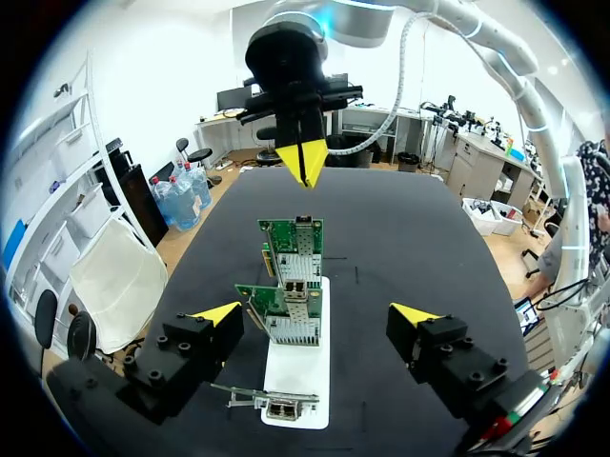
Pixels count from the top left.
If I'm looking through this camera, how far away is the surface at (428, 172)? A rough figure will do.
2.20m
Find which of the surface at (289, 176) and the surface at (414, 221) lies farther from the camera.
the surface at (289, 176)
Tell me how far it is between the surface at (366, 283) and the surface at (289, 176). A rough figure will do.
0.40m
